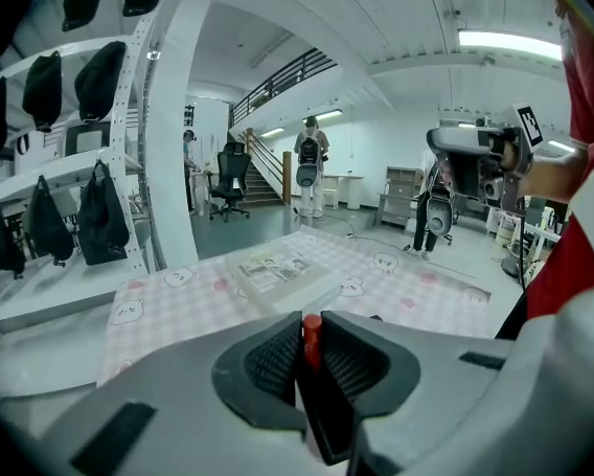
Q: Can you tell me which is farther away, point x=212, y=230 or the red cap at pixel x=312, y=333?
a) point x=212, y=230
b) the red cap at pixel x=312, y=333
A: a
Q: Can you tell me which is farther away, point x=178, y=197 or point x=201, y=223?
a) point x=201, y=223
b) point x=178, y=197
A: a
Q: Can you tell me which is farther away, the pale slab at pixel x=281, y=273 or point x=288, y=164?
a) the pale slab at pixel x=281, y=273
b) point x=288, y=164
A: b
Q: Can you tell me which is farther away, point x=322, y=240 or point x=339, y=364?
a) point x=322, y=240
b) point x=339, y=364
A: a
